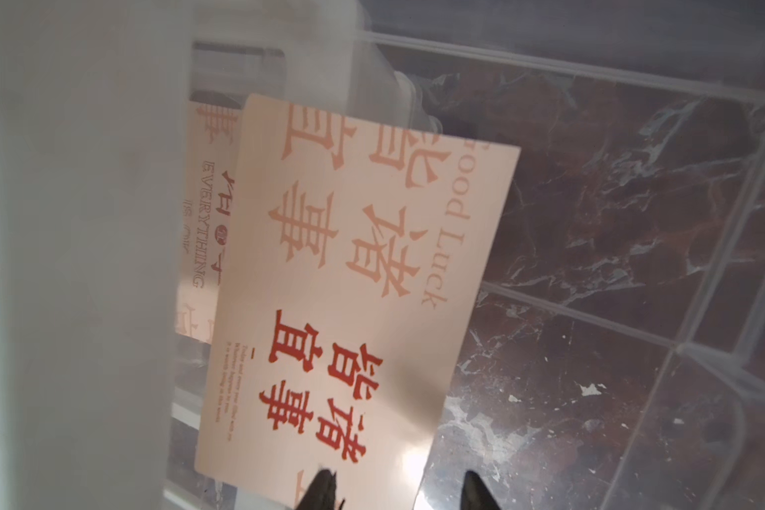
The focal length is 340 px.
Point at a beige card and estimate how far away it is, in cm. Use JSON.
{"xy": [367, 213], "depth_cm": 11.0}
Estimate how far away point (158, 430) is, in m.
0.07
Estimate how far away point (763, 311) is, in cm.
19.3
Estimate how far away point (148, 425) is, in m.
0.07
